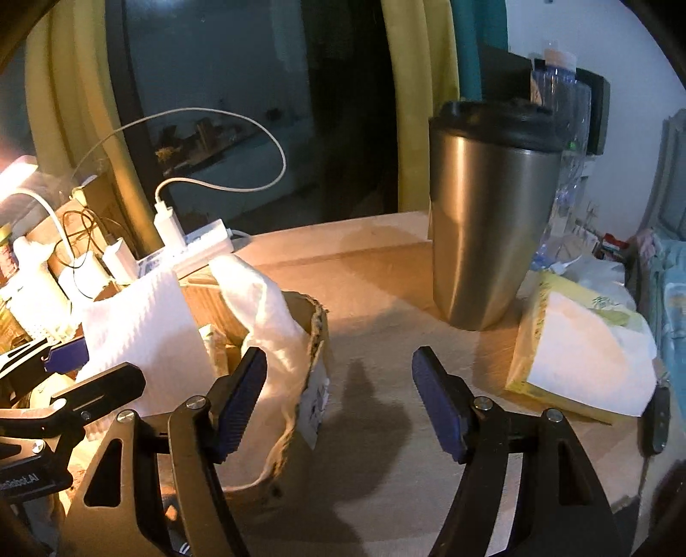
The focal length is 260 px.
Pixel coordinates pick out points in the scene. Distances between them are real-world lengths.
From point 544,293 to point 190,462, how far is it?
0.697ft

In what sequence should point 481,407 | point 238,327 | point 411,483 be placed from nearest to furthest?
point 481,407
point 411,483
point 238,327

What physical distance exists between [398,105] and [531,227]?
630 millimetres

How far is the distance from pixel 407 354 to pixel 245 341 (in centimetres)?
12.1

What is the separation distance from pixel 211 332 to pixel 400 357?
0.151 meters

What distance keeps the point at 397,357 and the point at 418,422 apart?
0.183 ft

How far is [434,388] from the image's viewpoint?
89mm

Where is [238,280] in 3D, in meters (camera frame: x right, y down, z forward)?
(-0.065, 0.000, 0.164)

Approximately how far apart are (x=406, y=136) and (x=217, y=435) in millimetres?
739

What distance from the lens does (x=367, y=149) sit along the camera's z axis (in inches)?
28.95

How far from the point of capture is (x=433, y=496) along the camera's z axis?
11.3cm

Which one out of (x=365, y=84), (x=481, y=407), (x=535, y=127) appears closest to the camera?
(x=481, y=407)

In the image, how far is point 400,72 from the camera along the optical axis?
50.3 cm

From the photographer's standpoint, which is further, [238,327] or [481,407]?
[238,327]

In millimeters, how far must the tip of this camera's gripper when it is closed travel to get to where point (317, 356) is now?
12

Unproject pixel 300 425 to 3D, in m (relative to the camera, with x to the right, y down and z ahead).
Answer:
(-0.018, 0.069, 0.111)

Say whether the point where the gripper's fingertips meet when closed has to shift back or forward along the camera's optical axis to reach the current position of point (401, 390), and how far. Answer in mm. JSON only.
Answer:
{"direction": "forward", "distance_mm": 46}

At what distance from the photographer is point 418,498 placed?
115mm

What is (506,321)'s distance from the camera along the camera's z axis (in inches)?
7.77

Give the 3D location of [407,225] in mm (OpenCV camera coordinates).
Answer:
(89, -71, 329)

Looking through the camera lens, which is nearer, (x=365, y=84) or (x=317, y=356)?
(x=317, y=356)

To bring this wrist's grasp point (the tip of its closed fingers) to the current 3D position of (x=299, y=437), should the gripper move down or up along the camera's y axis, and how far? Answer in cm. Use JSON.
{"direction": "down", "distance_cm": 4.1}

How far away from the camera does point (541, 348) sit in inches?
4.80

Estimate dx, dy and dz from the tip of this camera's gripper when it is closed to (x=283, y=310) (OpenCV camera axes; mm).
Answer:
(-35, -18, 30)

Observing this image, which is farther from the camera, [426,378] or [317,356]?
[317,356]

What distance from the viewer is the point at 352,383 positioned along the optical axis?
186 mm

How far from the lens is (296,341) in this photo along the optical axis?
0.538ft
